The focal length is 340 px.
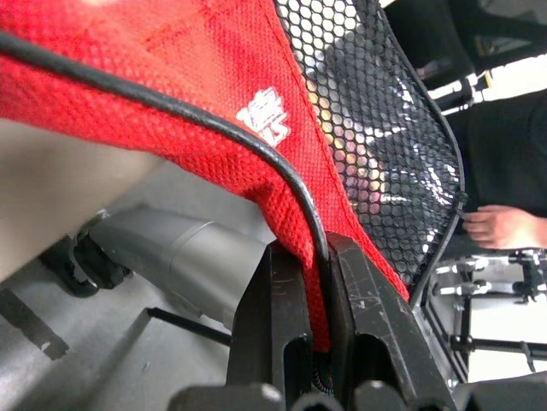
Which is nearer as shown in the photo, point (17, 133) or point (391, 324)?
point (391, 324)

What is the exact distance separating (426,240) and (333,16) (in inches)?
4.17

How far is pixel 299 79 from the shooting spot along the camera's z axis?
0.399 ft

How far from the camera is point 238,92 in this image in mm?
106

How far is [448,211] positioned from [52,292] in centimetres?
78.5

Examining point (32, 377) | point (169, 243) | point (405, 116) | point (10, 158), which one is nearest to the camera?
point (10, 158)

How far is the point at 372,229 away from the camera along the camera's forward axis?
0.136 metres

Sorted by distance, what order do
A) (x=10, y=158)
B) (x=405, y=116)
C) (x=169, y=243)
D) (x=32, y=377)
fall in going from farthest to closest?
(x=32, y=377)
(x=169, y=243)
(x=405, y=116)
(x=10, y=158)

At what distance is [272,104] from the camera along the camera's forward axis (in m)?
0.114

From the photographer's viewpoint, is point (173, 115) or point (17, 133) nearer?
point (173, 115)

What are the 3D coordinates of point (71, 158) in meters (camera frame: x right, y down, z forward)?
(-0.067, -0.016, 0.109)

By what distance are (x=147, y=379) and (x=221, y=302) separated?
652 millimetres

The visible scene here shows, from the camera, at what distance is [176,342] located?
34.84 inches

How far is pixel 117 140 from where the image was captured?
0.065 metres

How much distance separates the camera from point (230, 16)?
0.368ft

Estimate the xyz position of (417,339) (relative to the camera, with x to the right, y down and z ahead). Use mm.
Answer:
(26, 25, 62)

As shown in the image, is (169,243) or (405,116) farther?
(169,243)

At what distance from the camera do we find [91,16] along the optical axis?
0.062 metres

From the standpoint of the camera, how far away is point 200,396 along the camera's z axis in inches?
2.07

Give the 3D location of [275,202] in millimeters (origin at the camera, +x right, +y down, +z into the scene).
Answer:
(0, -1, 73)

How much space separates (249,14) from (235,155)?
2.99 inches

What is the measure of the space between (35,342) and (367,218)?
78.9cm

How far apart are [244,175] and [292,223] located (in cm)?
1.5
